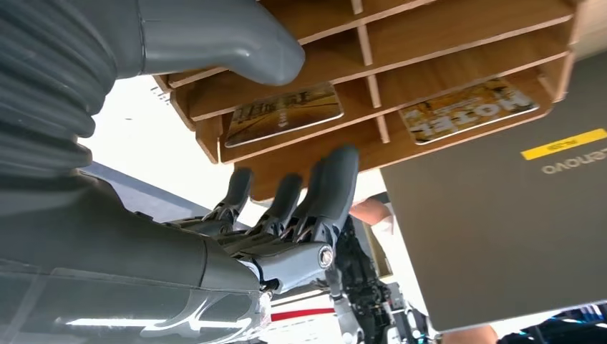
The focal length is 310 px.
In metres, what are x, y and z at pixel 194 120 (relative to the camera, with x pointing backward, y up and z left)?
(-0.161, 0.029, 0.057)

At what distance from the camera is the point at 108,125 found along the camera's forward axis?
0.942 feet

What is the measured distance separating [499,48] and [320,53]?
0.316 ft

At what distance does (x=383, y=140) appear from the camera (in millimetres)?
184

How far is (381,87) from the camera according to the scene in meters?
0.173

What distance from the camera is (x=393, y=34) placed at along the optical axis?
15.6 cm

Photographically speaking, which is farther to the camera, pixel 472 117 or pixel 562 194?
pixel 562 194

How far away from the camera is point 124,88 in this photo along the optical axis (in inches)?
9.85

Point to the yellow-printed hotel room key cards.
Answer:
(284, 114)

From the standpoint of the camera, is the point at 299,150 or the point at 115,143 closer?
the point at 299,150

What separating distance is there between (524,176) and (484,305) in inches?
5.25

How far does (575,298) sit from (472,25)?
0.217 meters

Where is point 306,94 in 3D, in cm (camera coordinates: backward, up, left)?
(-15.1, 4.0, -0.2)

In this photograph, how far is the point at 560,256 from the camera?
24.5 centimetres

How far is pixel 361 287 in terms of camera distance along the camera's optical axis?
190.1 centimetres

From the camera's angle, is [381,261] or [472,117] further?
[381,261]

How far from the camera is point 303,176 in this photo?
0.194 metres

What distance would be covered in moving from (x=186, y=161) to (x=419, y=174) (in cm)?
27.4
